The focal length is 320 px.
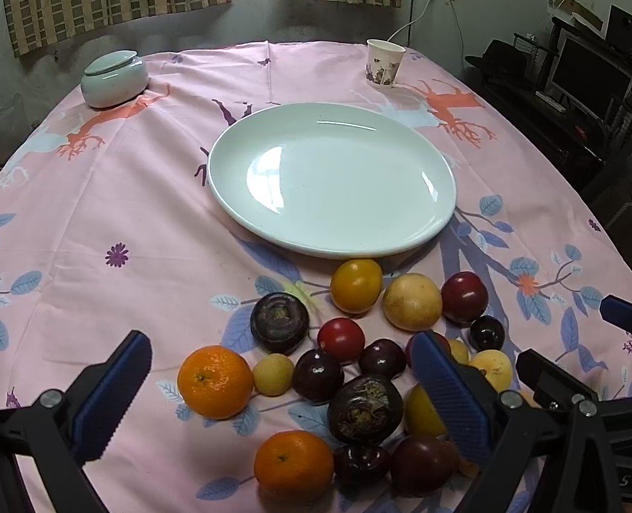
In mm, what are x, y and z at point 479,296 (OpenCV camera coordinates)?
(127, 32, 221)

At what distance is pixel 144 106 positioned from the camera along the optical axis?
42.6cm

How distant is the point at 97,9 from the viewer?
67.7cm

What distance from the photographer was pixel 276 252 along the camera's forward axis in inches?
10.61

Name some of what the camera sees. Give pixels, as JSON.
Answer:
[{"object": "empty white plate", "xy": [332, 244]}]

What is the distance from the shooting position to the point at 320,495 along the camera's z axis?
0.147 metres

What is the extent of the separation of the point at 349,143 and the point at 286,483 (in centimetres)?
35.6

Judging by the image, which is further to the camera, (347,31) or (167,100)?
(347,31)

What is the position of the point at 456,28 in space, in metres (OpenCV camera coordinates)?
(0.660, -0.982, 1.036)

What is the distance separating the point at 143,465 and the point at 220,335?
11.0 cm

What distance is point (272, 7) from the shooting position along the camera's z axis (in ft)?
2.971

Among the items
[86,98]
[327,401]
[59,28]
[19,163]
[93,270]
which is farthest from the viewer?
[59,28]

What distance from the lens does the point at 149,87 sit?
1.621 ft

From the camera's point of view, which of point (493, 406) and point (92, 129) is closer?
point (493, 406)

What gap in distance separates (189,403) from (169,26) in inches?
49.92

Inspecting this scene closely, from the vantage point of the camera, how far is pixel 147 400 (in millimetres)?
178

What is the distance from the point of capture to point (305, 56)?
596mm

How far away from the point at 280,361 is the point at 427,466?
0.360ft
